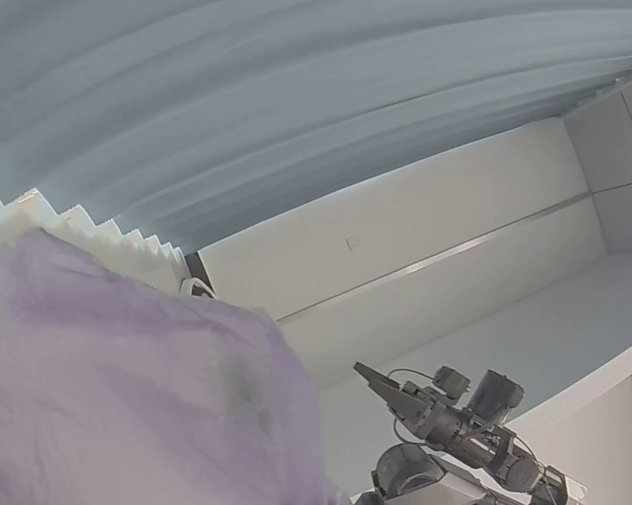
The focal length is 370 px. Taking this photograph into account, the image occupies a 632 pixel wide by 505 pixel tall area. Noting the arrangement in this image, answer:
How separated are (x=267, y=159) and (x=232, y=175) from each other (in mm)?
120

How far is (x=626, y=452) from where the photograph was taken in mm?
2286

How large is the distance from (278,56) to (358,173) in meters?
1.302

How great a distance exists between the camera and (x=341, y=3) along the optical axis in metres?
0.559

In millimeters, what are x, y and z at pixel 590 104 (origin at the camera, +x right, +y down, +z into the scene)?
(1742, -1003, 2032)

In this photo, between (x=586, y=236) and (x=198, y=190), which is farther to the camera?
(x=586, y=236)

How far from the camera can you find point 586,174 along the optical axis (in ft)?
7.570

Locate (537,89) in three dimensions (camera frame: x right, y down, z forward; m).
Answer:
(0.939, -0.725, 1.425)

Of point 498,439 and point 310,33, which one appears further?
point 310,33

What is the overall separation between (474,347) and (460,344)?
14.1 centimetres

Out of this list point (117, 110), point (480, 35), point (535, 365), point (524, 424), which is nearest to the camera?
point (117, 110)

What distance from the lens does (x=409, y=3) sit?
61.2 centimetres

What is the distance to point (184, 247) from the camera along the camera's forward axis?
1853 mm

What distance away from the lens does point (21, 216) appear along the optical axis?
0.678 meters

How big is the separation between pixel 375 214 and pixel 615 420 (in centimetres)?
252.8

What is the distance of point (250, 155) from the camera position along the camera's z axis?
3.514 feet

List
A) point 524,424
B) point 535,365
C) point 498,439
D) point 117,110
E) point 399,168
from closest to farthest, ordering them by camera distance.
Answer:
point 498,439 → point 117,110 → point 524,424 → point 535,365 → point 399,168

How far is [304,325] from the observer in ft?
7.103

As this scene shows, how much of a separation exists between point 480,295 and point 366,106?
162.9 centimetres

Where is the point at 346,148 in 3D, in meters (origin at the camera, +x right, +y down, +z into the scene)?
(0.112, -0.389, 1.384)

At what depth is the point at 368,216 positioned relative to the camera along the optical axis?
218.6 centimetres

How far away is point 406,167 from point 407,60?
54.54 inches

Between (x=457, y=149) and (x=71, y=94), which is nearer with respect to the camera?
(x=71, y=94)
